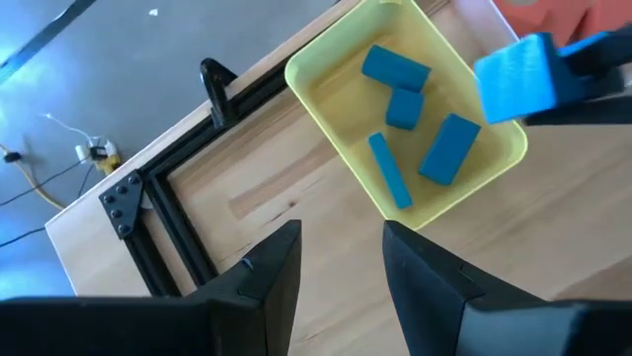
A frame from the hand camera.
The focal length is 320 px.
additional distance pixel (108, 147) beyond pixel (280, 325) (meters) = 1.279
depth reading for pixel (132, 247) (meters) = 0.360
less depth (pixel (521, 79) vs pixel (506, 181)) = pixel (521, 79)
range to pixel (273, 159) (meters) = 0.344
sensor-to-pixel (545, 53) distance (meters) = 0.141
